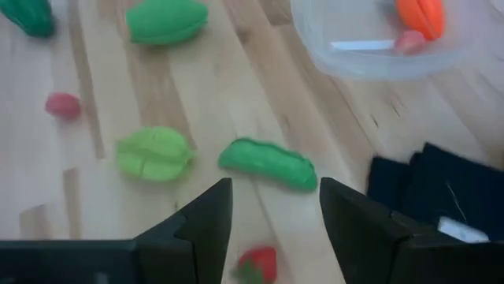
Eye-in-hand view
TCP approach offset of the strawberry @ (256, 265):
5.3 centimetres
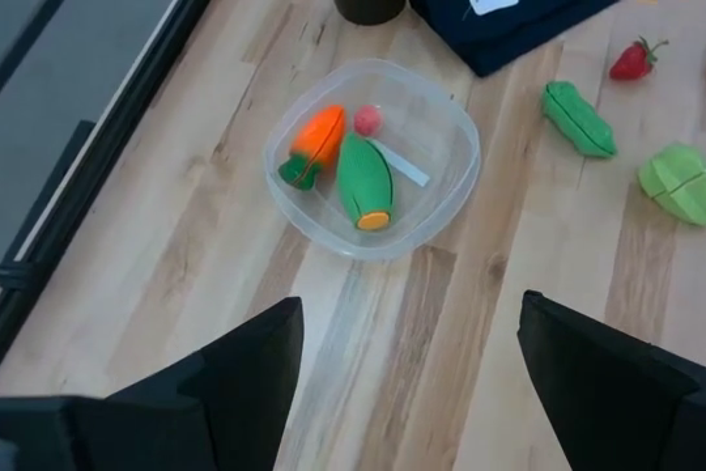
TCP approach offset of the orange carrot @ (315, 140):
29.3 centimetres
